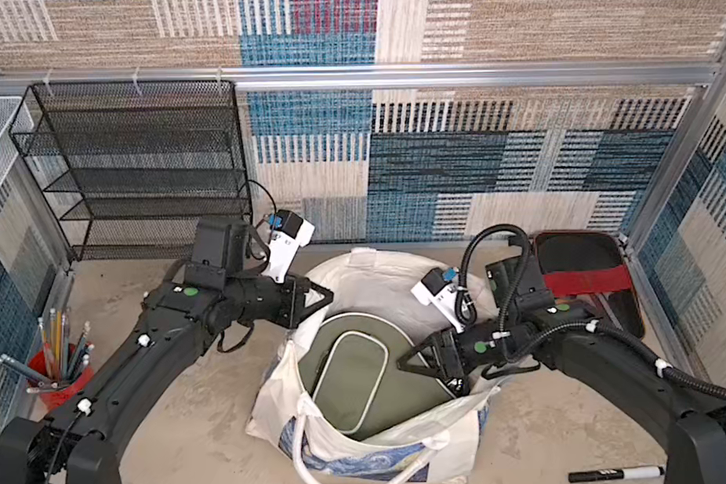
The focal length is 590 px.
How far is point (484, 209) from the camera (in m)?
1.216
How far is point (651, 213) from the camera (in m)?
1.181
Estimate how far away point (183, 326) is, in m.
0.610
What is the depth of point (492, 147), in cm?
110.3
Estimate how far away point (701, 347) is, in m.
1.071
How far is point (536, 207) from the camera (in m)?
1.214
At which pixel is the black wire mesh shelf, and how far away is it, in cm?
(158, 160), 111.7 cm
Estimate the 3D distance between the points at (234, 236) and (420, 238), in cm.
65.0
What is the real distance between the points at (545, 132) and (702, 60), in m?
0.255
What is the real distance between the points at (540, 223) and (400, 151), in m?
0.359
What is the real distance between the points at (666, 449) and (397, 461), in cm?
36.0
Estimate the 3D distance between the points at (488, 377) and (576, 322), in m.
0.161
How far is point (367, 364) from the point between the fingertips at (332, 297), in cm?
10.6
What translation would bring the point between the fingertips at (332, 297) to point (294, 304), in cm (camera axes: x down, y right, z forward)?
1.0, -4.9, -9.5
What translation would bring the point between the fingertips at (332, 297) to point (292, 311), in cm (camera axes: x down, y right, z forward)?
1.9, -5.1, -9.5
